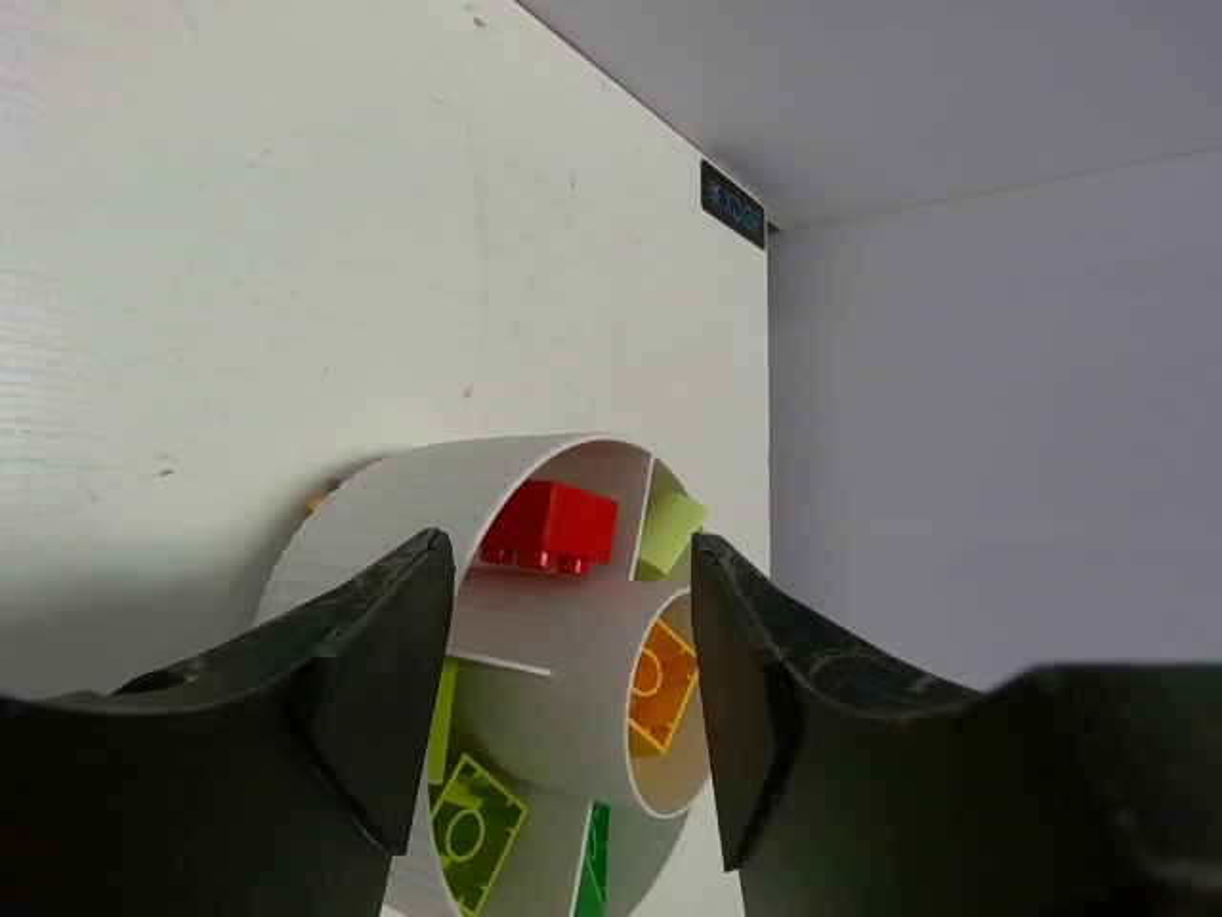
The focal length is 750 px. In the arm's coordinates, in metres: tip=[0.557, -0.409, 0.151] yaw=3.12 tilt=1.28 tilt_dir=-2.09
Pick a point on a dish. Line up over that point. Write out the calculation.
Dish: pixel (382, 501)
Spot straight below the gripper: (211, 549)
Offset right in the image ≈ 0.018 m
Offset up in the image ≈ 0.013 m
Image right, in the arm's axes = (cos(yaw), sin(yaw)) = (cos(3.12), sin(3.12)) = (-1.000, 0.022)
Image up, in the arm's axes = (-sin(yaw), cos(yaw)) = (-0.022, -1.000)
Move = offset right × image right + offset up × image up = 0.018 × (-1.000, 0.022) + 0.013 × (-0.022, -1.000) = (-0.018, -0.013) m
Target = tip + move = (0.557, -0.409) + (-0.018, -0.013) = (0.539, -0.422) m
Distance to move = √((-0.018)² + (-0.013)²) = 0.022 m
Lined up already (within 0.02 m)? 0.022 ≥ 0.02, so no
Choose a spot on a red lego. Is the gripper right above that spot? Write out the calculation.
Red lego: pixel (552, 526)
Spot straight below the gripper: (211, 549)
Offset right in the image ≈ 0.042 m
Offset up in the image ≈ 0.006 m
Image right, in the arm's axes = (cos(yaw), sin(yaw)) = (cos(3.12), sin(3.12)) = (-1.000, 0.022)
Image up, in the arm's axes = (-sin(yaw), cos(yaw)) = (-0.022, -1.000)
Move = offset right × image right + offset up × image up = 0.042 × (-1.000, 0.022) + 0.006 × (-0.022, -1.000) = (-0.042, -0.005) m
Target = tip + move = (0.557, -0.409) + (-0.042, -0.005) = (0.515, -0.414) m
Distance to move = √((-0.042)² + (-0.005)²) = 0.042 m
Lined up (within 0.02 m)? 0.042 ≥ 0.02, so no
